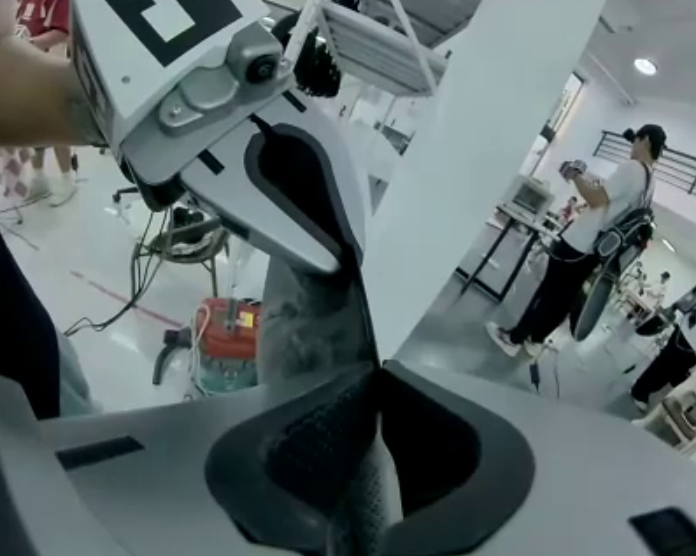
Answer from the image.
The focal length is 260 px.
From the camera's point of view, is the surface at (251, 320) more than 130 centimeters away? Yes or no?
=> No
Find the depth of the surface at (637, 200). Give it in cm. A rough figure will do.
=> Approximately 87 centimeters
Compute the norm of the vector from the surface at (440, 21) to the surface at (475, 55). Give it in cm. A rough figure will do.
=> Approximately 92 centimeters
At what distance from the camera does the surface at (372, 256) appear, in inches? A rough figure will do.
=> Approximately 31 inches
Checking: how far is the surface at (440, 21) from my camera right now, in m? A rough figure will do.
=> Approximately 0.94 meters
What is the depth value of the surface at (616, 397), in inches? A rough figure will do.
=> Approximately 58 inches
